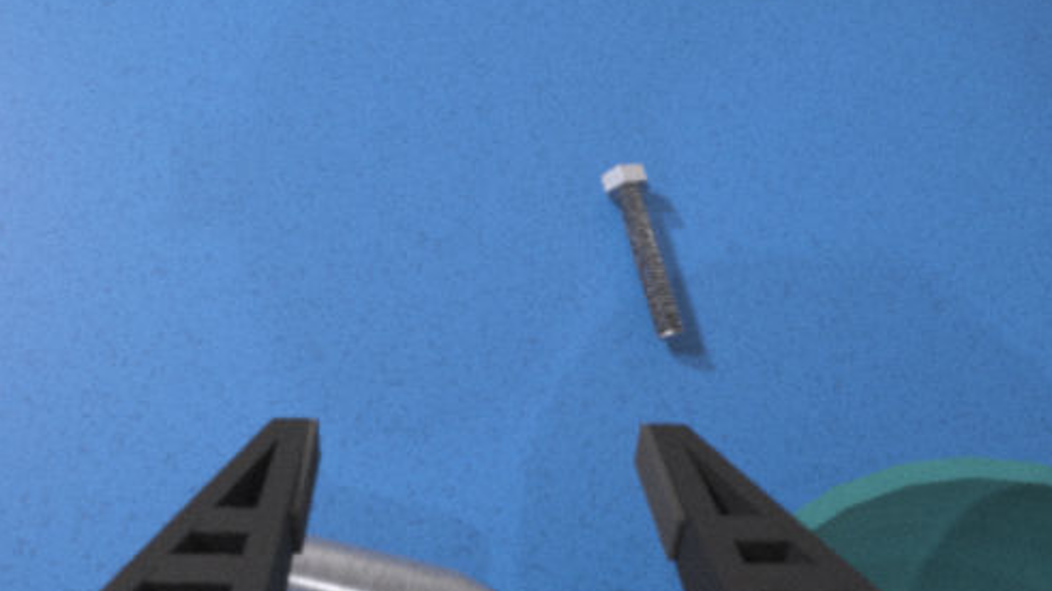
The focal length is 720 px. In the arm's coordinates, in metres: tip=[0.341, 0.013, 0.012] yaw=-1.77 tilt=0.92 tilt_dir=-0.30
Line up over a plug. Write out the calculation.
Plug: pixel (391, 587)
Spot straight below the gripper: (423, 491)
Error right in the image ≈ -0.007 m
Error up in the image ≈ -0.017 m
Image right, in the arm's axes = (cos(yaw), sin(yaw)) = (cos(-1.77), sin(-1.77)) = (-0.198, -0.980)
Image up, in the arm's axes = (-sin(yaw), cos(yaw)) = (0.980, -0.198)
Move = error right * image right + error up * image up = -0.007 * (-0.198, -0.980) + (-0.017) * (0.980, -0.198) = (-0.015, 0.010) m
Target = tip + move = (0.341, 0.013) + (-0.015, 0.010) = (0.326, 0.023) m
Length of the move = sqrt((-0.015)^2 + 0.010^2) = 0.018 m
Lined up already (within 0.02 m)? 0.018 < 0.02, so yes
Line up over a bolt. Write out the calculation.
Bolt: pixel (643, 247)
Spot straight below the gripper: (423, 491)
Error right in the image ≈ 0.047 m
Error up in the image ≈ 0.050 m
Image right, in the arm's axes = (cos(yaw), sin(yaw)) = (cos(-1.77), sin(-1.77)) = (-0.198, -0.980)
Image up, in the arm's axes = (-sin(yaw), cos(yaw)) = (0.980, -0.198)
Move = error right * image right + error up * image up = 0.047 * (-0.198, -0.980) + 0.050 * (0.980, -0.198) = (0.040, -0.056) m
Target = tip + move = (0.341, 0.013) + (0.040, -0.056) = (0.381, -0.043) m
Length of the move = sqrt(0.040^2 + (-0.056)^2) = 0.069 m
Lined up already (within 0.02 m)? 0.069 >= 0.02, so no
